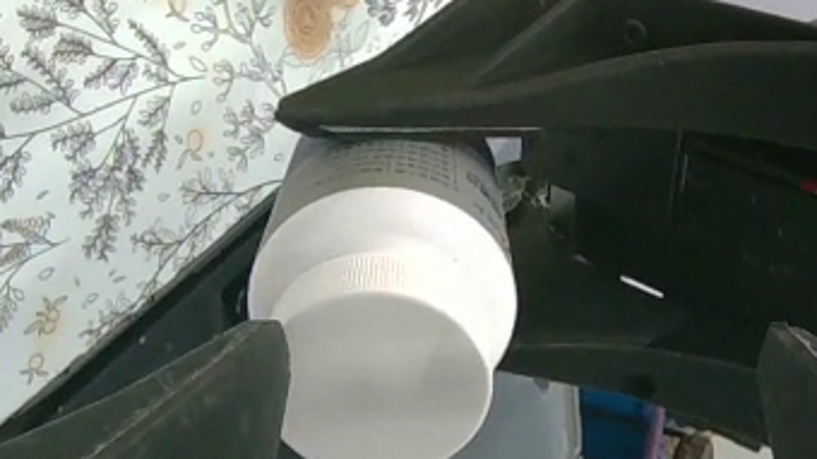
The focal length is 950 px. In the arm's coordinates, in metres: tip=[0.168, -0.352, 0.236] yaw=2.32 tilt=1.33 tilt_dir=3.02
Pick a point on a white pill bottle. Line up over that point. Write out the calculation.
White pill bottle: pixel (383, 270)
Going straight down, the gripper lands at: (452, 338)
Offset right in the picture ≈ -0.002 m
Offset up in the picture ≈ 0.011 m
Picture right, in the arm's axes = (cos(yaw), sin(yaw)) = (cos(2.32), sin(2.32)) = (-0.681, 0.732)
Picture up, in the arm's axes = (-sin(yaw), cos(yaw)) = (-0.732, -0.681)
Move = offset right * picture right + offset up * picture up = -0.002 * (-0.681, 0.732) + 0.011 * (-0.732, -0.681) = (-0.007, -0.009) m
New position = tip + move = (0.168, -0.352) + (-0.007, -0.009) = (0.161, -0.361) m
Distance to move = sqrt((-0.007)^2 + (-0.009)^2) = 0.011 m
Lined up already (within 0.02 m)? 0.011 < 0.02, so yes
